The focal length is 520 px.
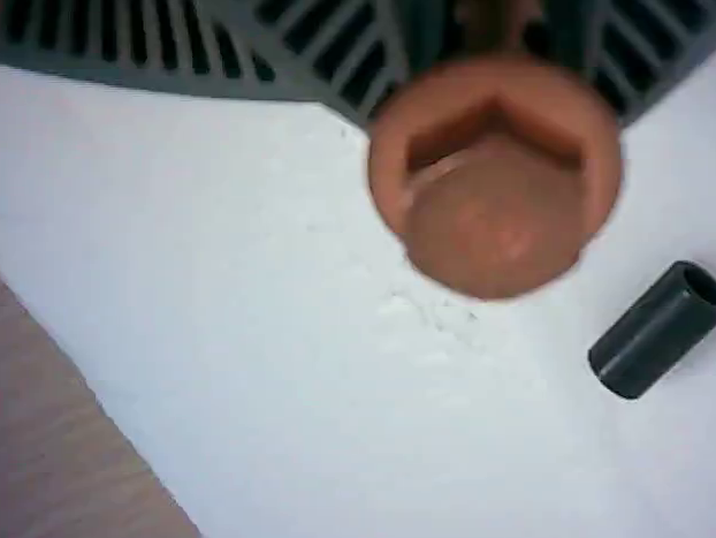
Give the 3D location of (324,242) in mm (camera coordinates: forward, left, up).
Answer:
(250, 16, 13)

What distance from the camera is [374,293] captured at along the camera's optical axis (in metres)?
0.255

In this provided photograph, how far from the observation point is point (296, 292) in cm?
24.7

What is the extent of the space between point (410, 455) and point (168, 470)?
10.5cm

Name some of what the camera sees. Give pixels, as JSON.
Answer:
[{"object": "black sleeve", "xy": [657, 330]}]

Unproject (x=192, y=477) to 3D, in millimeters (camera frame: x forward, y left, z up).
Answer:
(210, 66, -83)

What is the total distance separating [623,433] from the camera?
0.247 metres

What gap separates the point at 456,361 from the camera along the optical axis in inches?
9.92

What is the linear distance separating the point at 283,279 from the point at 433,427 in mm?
99

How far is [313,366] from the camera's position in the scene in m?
0.240

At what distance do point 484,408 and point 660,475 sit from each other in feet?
0.275

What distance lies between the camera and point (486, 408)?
25.2 centimetres

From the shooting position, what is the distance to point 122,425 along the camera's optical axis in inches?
8.25

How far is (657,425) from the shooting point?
0.799ft

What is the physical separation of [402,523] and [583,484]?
8.9 cm
